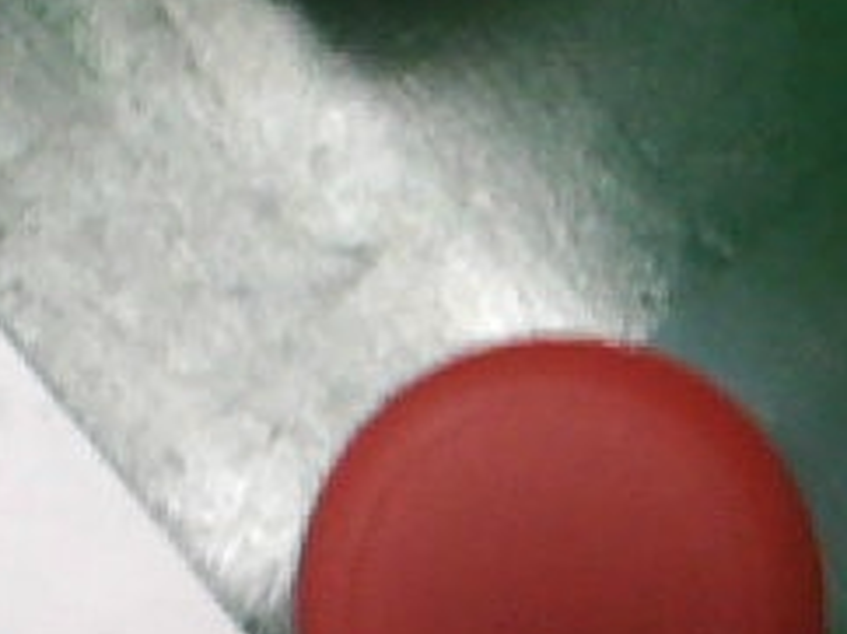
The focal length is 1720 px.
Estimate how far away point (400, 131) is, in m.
0.197
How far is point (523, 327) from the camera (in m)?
0.195
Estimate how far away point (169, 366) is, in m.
0.197
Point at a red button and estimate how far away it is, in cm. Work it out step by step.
Location: (558, 569)
Edge pixels: (295, 611), (824, 611)
Size in pixels = 824 - 295 = 529 px
Actual size ≈ 2.8 cm
Depth = focal length × actual size / size in pixels = 1720 × 2.8 / 529 = 9.1 cm
